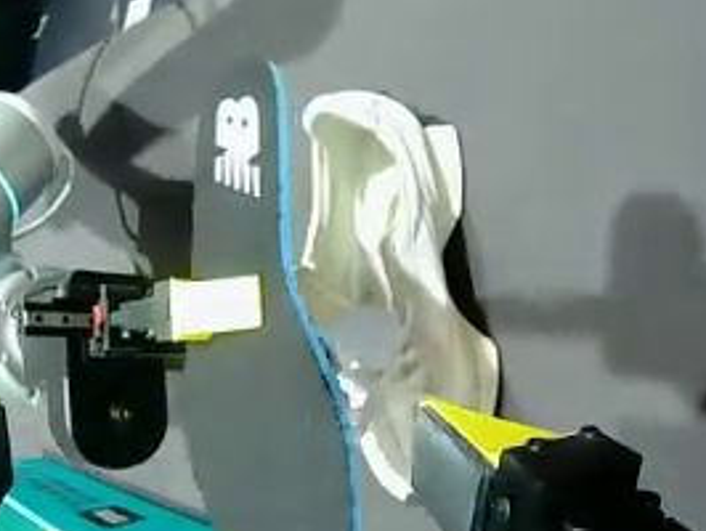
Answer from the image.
distant one of the insole at 261,479, the spot at 75,330	The spot at 75,330.
3D dist the spot at 75,330 to the insole at 261,479	12 centimeters.
the spot at 341,110 depth (from camera)	35 centimeters.
the spot at 192,497 vs the spot at 561,17 depth delta	14 centimeters.
relative depth the spot at 577,306 wrt the spot at 264,150	13 centimeters.
range the spot at 192,497 to the spot at 577,306	42 centimeters.
the spot at 396,282 depth value	33 centimeters.
the spot at 341,110 to the spot at 264,150 dist	12 centimeters.
